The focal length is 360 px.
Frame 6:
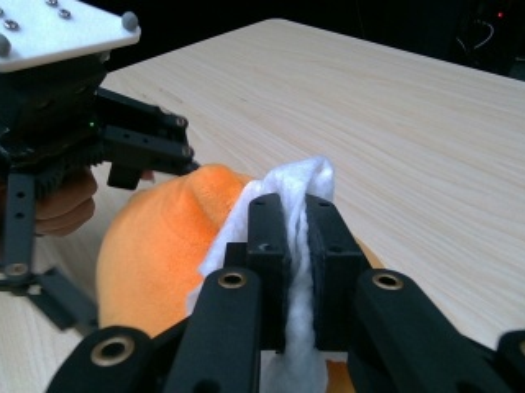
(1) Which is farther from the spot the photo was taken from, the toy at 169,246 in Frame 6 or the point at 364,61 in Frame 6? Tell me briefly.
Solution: Probably the point at 364,61 in Frame 6.
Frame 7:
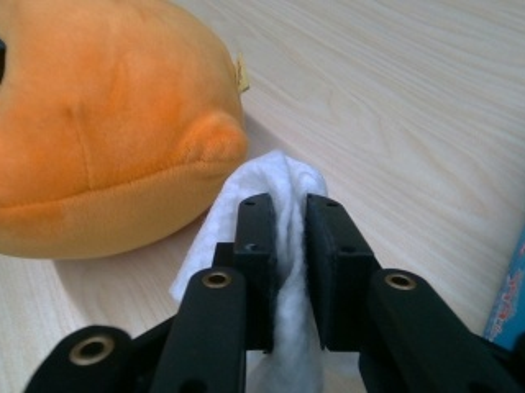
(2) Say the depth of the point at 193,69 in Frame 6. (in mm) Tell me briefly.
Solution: Its depth is about 521 mm.
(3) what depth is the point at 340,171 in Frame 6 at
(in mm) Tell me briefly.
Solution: 324 mm from the camera.
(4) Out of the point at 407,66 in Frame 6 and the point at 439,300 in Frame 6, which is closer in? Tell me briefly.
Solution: Pretty sure it's the point at 439,300 in Frame 6.
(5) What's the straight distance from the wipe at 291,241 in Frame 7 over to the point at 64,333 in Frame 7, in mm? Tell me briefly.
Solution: About 120 mm.
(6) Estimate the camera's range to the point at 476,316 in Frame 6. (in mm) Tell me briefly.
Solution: The depth is 213 mm.
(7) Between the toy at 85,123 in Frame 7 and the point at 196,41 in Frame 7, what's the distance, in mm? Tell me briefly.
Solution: Around 51 mm.
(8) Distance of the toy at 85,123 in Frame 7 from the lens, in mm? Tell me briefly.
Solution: I'd say 112 mm.
